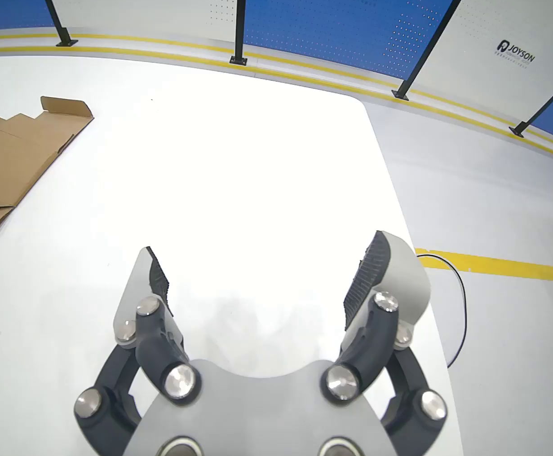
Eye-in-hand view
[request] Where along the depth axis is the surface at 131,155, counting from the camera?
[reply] 10 in
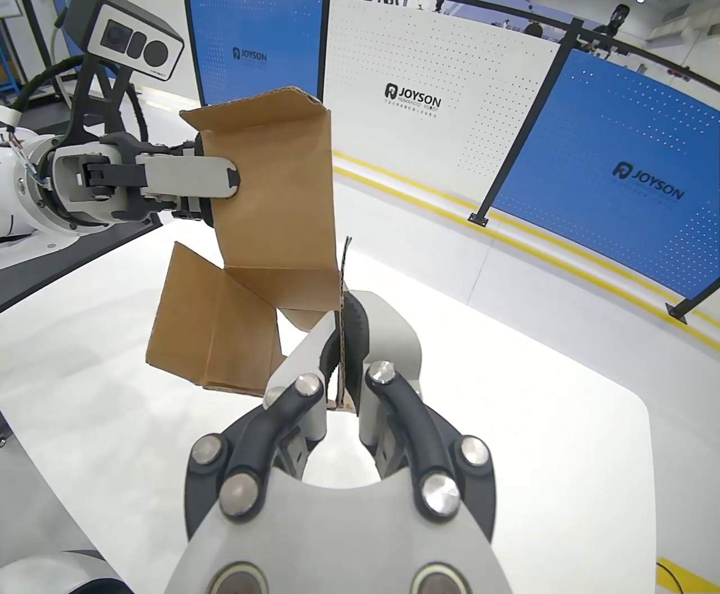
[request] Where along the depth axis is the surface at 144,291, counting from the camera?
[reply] 18 in
